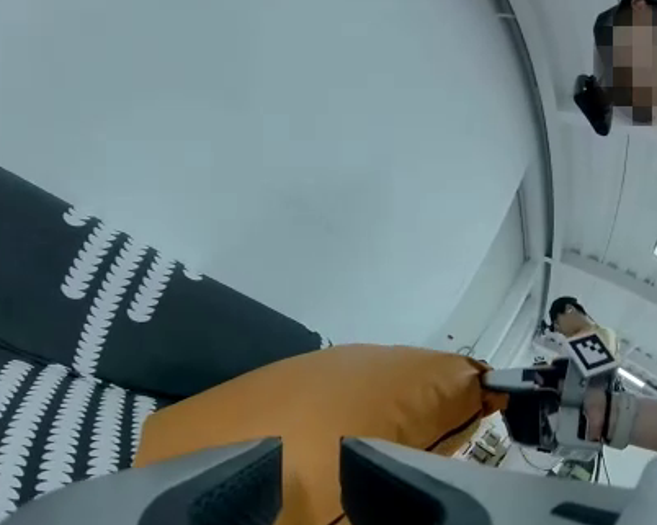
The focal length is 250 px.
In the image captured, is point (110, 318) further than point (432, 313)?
No

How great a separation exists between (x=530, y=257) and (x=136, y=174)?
349.2 centimetres

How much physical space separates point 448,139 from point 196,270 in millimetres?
1079

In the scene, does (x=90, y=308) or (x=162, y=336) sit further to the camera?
(x=162, y=336)

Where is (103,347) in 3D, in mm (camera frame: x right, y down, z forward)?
(-444, 144, 352)

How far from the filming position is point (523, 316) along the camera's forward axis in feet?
9.85

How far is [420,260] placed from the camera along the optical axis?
1.07 m

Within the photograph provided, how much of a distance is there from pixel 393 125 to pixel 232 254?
67.2 cm

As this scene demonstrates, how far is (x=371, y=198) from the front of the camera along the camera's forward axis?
2.728 ft

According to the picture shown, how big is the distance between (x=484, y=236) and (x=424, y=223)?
643 mm

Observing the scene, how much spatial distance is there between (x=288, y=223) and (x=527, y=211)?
247.8 centimetres

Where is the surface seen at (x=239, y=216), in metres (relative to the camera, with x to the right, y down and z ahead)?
(-0.220, -0.120, 0.601)

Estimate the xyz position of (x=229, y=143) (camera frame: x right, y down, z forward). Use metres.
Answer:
(-0.226, -0.291, 0.550)

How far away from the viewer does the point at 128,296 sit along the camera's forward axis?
1.292 ft

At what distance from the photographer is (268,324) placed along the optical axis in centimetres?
64.3

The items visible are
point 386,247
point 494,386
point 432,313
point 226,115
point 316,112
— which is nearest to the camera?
point 494,386

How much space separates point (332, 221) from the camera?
76.6cm

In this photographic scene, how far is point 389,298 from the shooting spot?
1.01m

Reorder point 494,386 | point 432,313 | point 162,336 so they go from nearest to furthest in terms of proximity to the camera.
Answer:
point 494,386, point 162,336, point 432,313

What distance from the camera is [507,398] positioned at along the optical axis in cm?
26.6

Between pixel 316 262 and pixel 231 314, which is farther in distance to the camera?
pixel 316 262

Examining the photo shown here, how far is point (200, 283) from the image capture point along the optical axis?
0.52m

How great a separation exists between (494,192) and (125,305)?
5.687ft
